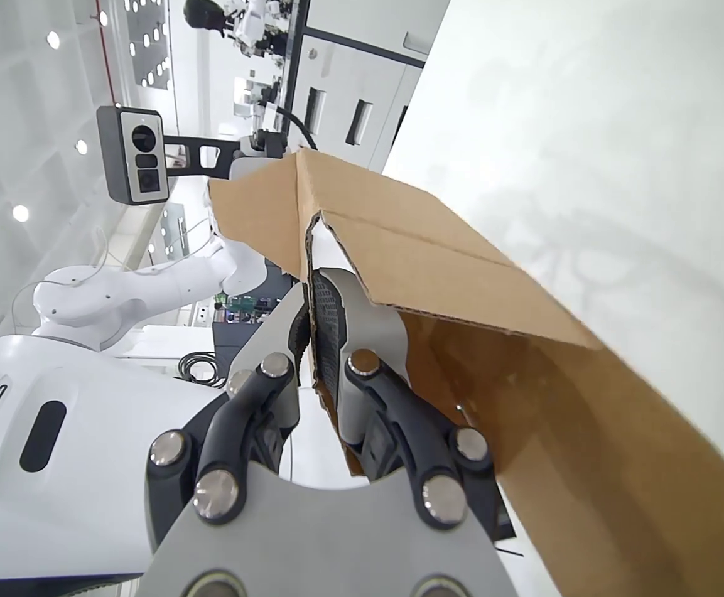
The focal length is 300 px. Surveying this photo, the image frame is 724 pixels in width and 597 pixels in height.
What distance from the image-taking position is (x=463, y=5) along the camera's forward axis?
41.9cm

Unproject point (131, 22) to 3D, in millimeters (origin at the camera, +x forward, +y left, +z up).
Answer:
(4257, 3775, 4561)

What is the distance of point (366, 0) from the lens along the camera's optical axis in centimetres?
60.3

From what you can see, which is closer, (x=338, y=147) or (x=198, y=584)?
(x=198, y=584)

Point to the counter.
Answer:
[576, 96]

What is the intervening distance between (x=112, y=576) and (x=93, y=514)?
79 millimetres

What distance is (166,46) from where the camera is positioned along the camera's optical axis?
15.104ft

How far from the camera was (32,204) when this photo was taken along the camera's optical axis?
370.6 centimetres

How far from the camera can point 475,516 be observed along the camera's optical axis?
5.6cm

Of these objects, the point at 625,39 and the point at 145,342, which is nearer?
the point at 625,39

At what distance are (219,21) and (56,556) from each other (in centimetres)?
229.1

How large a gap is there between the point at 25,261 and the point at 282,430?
603.1 cm

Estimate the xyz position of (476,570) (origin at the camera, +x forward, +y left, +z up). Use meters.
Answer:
(0.050, -0.019, -0.046)

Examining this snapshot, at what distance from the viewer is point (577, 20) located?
0.855ft

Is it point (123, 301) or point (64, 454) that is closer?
point (64, 454)

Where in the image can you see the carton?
[451, 272]

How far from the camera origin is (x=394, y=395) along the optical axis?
3.03 inches

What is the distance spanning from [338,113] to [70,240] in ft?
19.15

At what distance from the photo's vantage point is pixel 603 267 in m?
0.24
